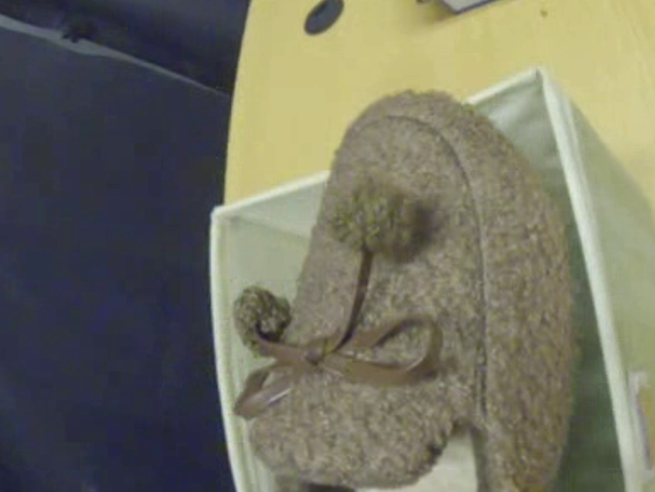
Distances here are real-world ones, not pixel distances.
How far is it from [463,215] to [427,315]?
30 mm

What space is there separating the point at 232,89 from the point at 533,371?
1.031 m

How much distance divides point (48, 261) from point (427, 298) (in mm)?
844

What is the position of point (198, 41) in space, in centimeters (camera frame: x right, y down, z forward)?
(-25.1, -40.6, 91.0)

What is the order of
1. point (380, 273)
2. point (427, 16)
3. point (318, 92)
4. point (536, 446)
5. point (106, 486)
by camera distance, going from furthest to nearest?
point (106, 486) → point (318, 92) → point (427, 16) → point (380, 273) → point (536, 446)

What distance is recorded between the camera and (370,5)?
1.811 feet

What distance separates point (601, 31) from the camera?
0.358m

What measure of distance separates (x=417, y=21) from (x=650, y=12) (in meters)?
0.222

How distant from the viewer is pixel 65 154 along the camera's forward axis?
32.79 inches

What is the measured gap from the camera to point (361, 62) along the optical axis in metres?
0.532

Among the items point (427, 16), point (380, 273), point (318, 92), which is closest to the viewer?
point (380, 273)

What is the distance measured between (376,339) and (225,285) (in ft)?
0.553

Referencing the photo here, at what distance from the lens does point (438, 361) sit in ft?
0.412

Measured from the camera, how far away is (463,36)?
1.476ft

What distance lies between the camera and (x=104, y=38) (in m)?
0.872

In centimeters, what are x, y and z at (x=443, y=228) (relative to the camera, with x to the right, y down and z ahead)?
(2.9, -0.5, 13.8)

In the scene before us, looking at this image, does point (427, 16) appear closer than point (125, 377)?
Yes

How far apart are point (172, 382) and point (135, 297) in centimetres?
18.1

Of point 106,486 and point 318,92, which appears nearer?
point 318,92

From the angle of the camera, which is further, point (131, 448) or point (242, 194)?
point (131, 448)

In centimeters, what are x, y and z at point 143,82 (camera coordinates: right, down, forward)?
(-34.1, -32.7, 91.4)

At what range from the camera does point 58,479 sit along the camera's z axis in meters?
0.809

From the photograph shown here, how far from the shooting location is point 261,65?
0.663 metres
